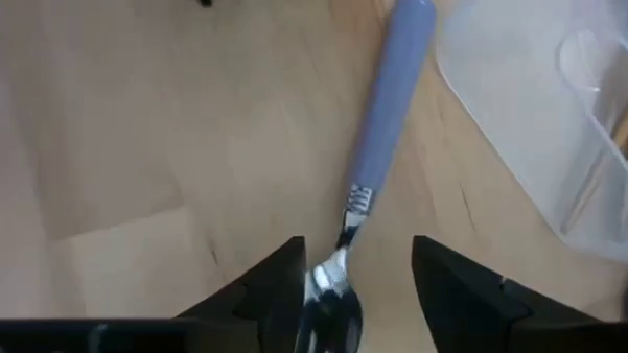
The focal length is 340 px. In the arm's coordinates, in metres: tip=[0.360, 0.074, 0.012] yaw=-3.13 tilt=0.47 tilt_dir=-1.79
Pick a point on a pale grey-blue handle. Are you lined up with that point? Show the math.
Pale grey-blue handle: at (404, 19)
Where the gripper would land: (353, 243)
Error right in the picture ≈ 0.020 m
Error up in the picture ≈ 0.090 m
Picture right, in the arm's axes = (cos(yaw), sin(yaw)) = (cos(-3.13), sin(-3.13)) = (-1.000, -0.012)
Picture up, in the arm's axes = (-sin(yaw), cos(yaw)) = (0.012, -1.000)
Move = error right * picture right + error up * picture up = 0.020 * (-1.000, -0.012) + 0.090 * (0.012, -1.000) = (-0.019, -0.090) m
Target = tip + move = (0.360, 0.074) + (-0.019, -0.090) = (0.341, -0.016) m
Length of the move = sqrt((-0.019)^2 + (-0.090)^2) = 0.092 m
Lined up (within 0.02 m)? 0.092 >= 0.02, so no
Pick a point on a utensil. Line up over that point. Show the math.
Utensil: at (330, 327)
Where the gripper would land: (353, 243)
Error right in the picture ≈ -0.008 m
Error up in the picture ≈ -0.030 m
Picture right, in the arm's axes = (cos(yaw), sin(yaw)) = (cos(-3.13), sin(-3.13)) = (-1.000, -0.012)
Picture up, in the arm's axes = (-sin(yaw), cos(yaw)) = (0.012, -1.000)
Move = error right * picture right + error up * picture up = -0.008 * (-1.000, -0.012) + (-0.030) * (0.012, -1.000) = (0.008, 0.030) m
Target = tip + move = (0.360, 0.074) + (0.008, 0.030) = (0.368, 0.104) m
Length of the move = sqrt(0.008^2 + 0.030^2) = 0.031 m
Lined up to begin with (within 0.02 m)? 0.031 >= 0.02, so no
